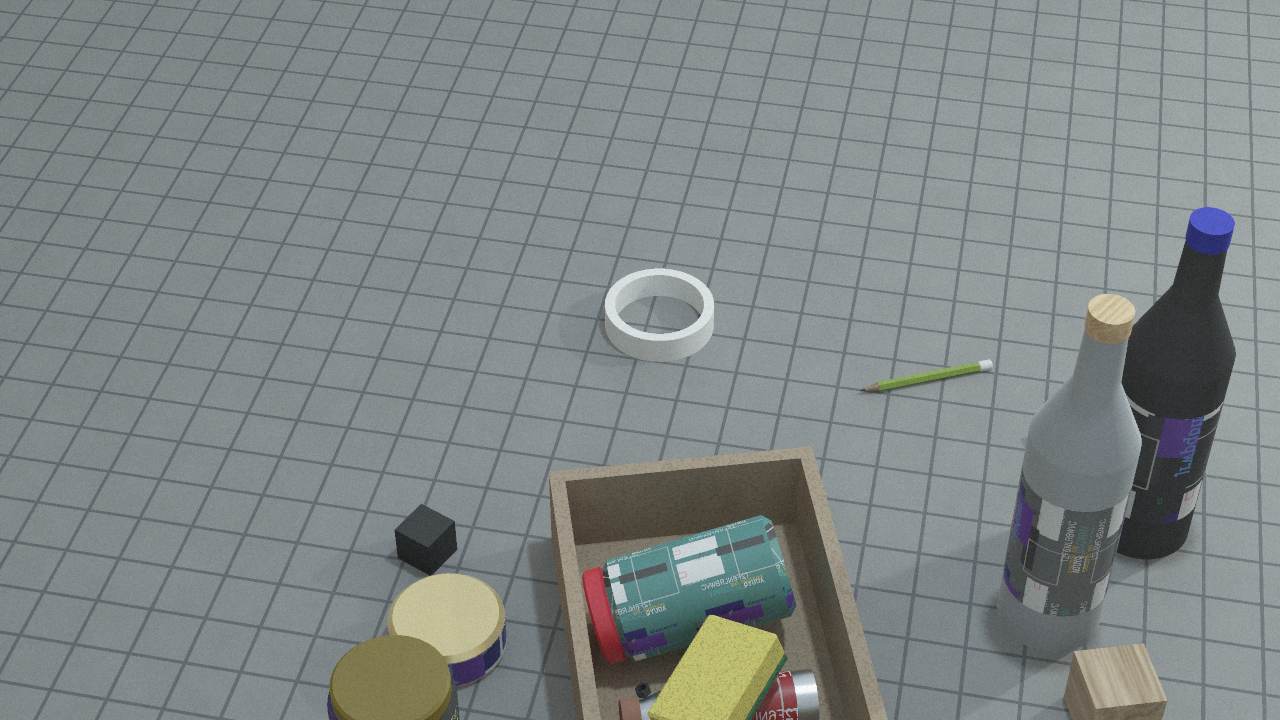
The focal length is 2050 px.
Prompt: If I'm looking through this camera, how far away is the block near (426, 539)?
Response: About 154 centimetres

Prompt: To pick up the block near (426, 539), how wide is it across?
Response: About 5 centimetres

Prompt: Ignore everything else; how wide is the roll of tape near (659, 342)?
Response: About 9 centimetres

